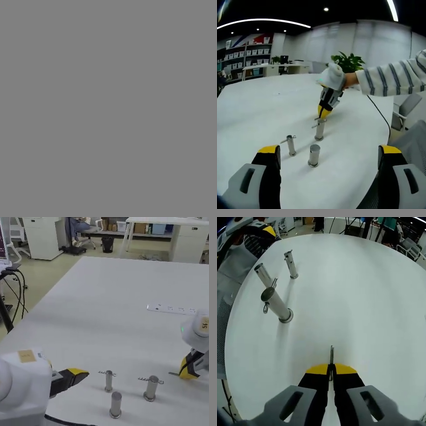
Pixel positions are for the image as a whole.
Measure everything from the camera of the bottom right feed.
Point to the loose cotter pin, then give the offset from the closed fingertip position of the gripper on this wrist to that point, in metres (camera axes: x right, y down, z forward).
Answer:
(331,352), offset (0.004, -0.020, 0.003)

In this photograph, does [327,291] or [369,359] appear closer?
[369,359]

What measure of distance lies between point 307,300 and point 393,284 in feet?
0.739

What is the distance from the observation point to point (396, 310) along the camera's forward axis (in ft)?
0.489

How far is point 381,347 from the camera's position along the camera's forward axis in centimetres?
12.6

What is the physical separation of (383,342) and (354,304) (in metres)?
0.084

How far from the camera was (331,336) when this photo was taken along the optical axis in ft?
0.445

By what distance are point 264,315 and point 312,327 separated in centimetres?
9.7

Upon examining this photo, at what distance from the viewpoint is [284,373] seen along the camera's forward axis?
0.117 meters

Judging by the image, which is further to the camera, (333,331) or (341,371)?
(333,331)

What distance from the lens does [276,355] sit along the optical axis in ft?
0.417

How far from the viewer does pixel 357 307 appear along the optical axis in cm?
15.1

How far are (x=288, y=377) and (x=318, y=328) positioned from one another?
9.0 cm

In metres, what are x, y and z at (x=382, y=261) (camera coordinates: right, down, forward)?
(0.201, -0.204, 0.212)

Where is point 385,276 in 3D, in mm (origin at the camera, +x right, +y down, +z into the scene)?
(171, -123, 184)

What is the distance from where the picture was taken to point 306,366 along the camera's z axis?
122 mm

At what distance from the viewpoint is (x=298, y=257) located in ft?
0.697

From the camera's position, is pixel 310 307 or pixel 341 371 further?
pixel 310 307
